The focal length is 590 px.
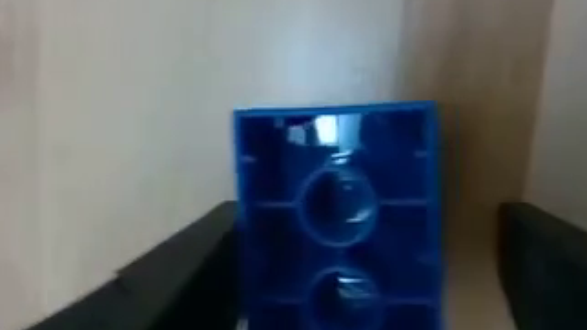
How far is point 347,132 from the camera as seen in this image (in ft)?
0.300

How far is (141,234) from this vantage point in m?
0.122

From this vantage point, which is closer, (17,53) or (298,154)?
(298,154)

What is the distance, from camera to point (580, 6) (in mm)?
99

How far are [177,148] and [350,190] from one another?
0.137 feet

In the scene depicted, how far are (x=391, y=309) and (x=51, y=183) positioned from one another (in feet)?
0.247

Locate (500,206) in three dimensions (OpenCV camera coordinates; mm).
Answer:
(37, 7, 105)

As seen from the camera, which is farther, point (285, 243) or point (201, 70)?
point (201, 70)

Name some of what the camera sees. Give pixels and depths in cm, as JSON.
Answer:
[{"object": "blue brick", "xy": [338, 248], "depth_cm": 9.3}]

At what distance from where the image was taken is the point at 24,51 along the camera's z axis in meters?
0.123

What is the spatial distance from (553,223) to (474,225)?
17mm

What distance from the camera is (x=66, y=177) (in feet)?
0.407

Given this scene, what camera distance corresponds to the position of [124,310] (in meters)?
0.067

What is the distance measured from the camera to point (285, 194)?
9.5 centimetres

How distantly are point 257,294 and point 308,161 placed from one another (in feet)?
0.074

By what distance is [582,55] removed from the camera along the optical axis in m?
0.100

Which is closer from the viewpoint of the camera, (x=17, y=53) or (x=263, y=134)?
(x=263, y=134)

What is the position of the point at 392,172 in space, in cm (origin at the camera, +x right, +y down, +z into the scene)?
(1.5, 0.1, 9.0)
